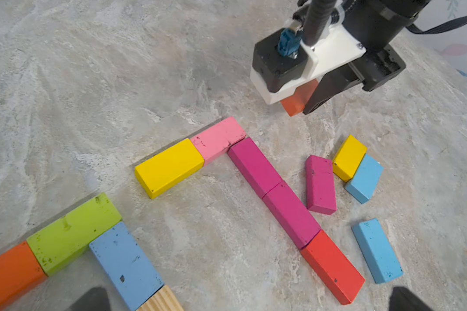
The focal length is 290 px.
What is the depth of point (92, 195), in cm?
26.3
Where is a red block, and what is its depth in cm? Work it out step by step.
Location: (322, 253)
Endpoints: (321, 279), (346, 258)
Apparent span = sqrt((346 - 321)^2 + (279 - 258)^2) = 33 px
True span: about 3.2 cm
Distance from the camera = focal length * true span / apparent span = 290 * 3.2 / 33 = 28.1 cm
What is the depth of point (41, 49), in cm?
32.4
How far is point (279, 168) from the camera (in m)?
0.342
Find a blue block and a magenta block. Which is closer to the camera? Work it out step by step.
Blue block: at (129, 270), depth: about 22.8 cm
Magenta block: at (322, 202), depth: about 31.8 cm
Depths: 22.8 < 31.8
Answer: blue block
